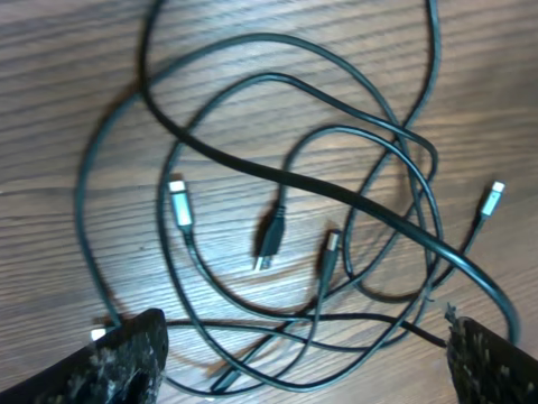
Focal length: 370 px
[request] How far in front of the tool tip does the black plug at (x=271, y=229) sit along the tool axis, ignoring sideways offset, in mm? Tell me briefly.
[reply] Around 135mm forward.
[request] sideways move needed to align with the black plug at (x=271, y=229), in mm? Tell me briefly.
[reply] Looks like 27mm left.
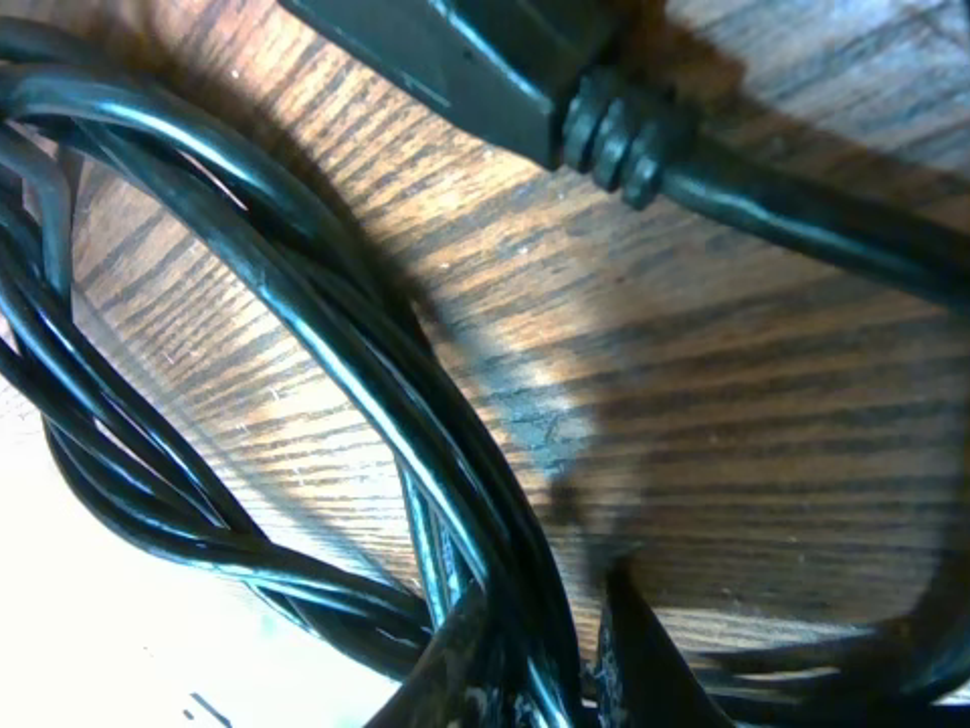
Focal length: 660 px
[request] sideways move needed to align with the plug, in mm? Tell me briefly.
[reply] Looks like 5mm left.
